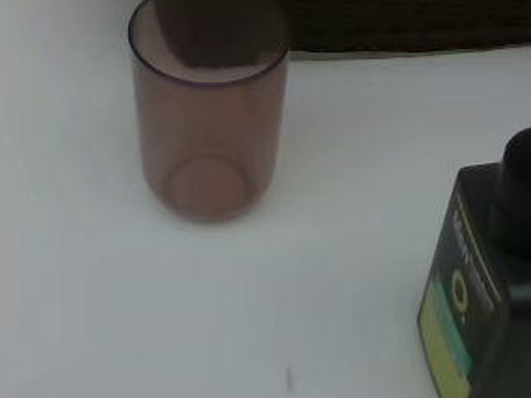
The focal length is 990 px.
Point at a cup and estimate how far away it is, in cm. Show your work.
Position in the image: (206, 102)
Endpoints: (135, 101), (283, 101)
Apparent span = 283 - 135 = 148 px
True span: about 6.4 cm
Depth = focal length * true span / apparent span = 990 * 6.4 / 148 = 42.8 cm
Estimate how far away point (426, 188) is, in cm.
49.2
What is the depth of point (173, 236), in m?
0.47
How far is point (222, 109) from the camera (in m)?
0.41
